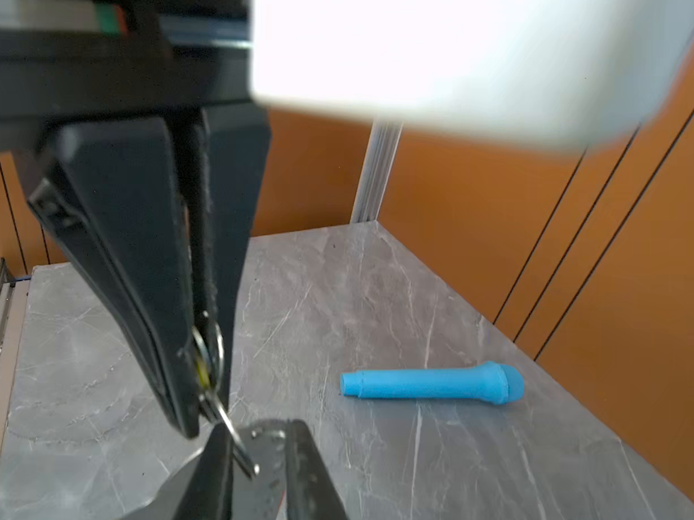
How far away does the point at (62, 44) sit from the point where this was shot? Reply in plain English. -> By my estimate, the point at (62, 44) is 53 mm from the camera.
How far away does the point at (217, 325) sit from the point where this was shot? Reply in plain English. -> By my estimate, the point at (217, 325) is 92 mm from the camera.
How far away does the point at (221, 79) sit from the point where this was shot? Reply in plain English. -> By my estimate, the point at (221, 79) is 77 mm from the camera.
